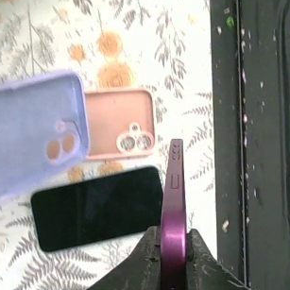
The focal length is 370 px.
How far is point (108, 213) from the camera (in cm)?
39.9
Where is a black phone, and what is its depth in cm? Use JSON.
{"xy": [96, 208], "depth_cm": 40.0}
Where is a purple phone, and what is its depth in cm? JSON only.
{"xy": [174, 196], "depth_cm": 12.9}
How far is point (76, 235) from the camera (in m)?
0.40
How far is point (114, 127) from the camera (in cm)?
40.8
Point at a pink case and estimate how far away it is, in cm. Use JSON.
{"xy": [122, 123], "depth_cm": 40.9}
